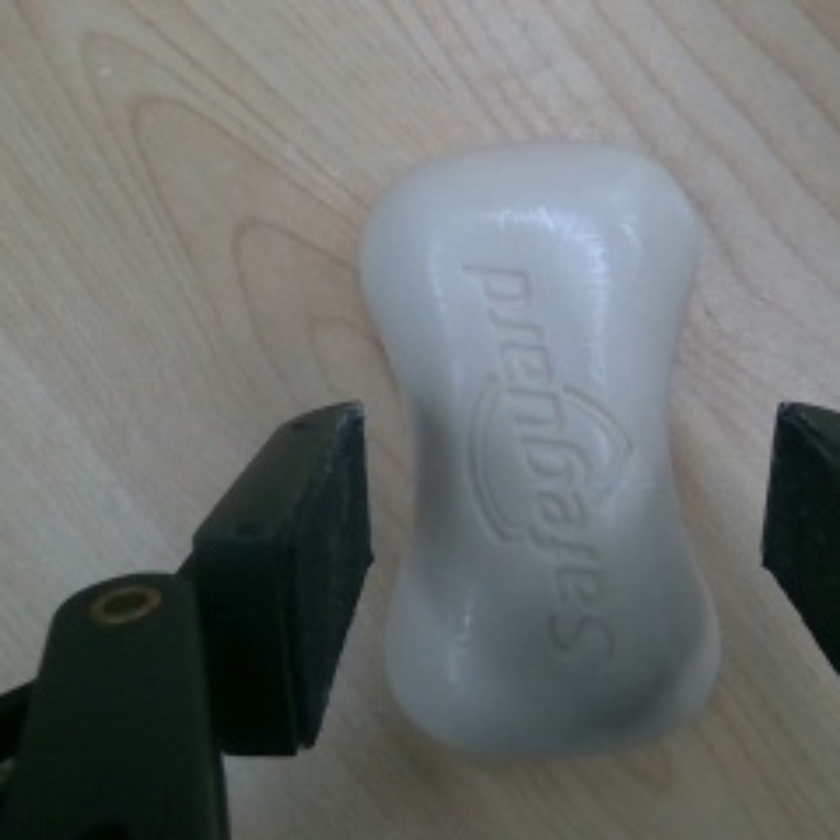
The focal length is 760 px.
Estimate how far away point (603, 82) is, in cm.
13.3
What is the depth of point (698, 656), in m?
0.11
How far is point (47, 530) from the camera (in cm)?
13.9
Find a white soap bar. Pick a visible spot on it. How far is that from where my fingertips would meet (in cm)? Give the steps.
Where the fingertips would meet: at (569, 463), depth: about 11.2 cm
White soap bar: at (530, 246), depth: about 10.4 cm
Forward = object depth - fingertip depth = 10.4 - 11.2 = -0.8 cm
Right of the fingertips: about -0.6 cm
Down from the fingertips: about -3.0 cm
Distance = sqrt(forward^2 + right^2 + down^2) = sqrt((-0.8)^2 + (-0.6)^2 + (-3.0)^2) = 3.2 cm
